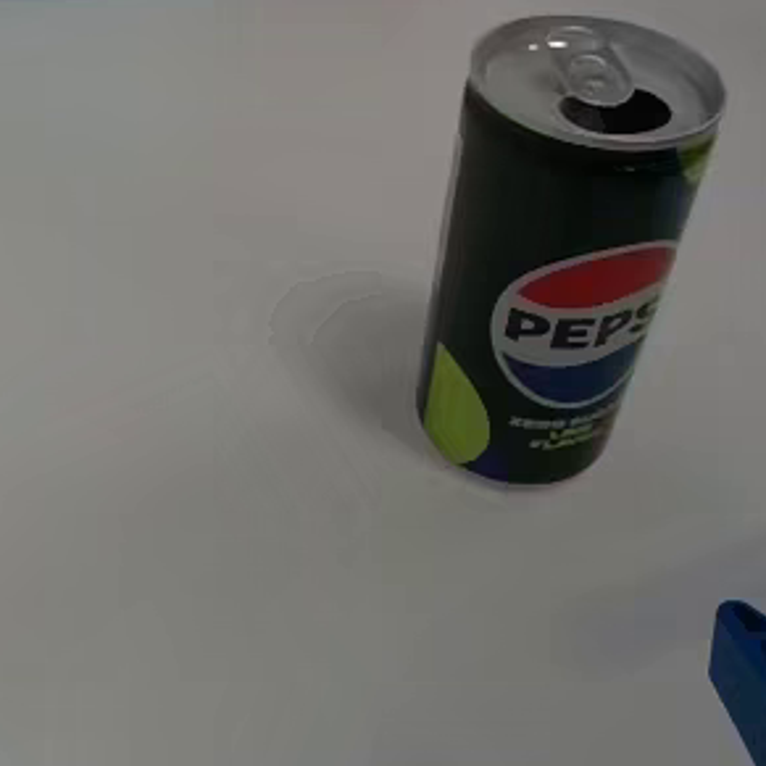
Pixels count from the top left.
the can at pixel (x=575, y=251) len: 0.11 metres
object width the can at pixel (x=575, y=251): 0.05 metres
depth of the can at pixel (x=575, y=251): 0.21 metres
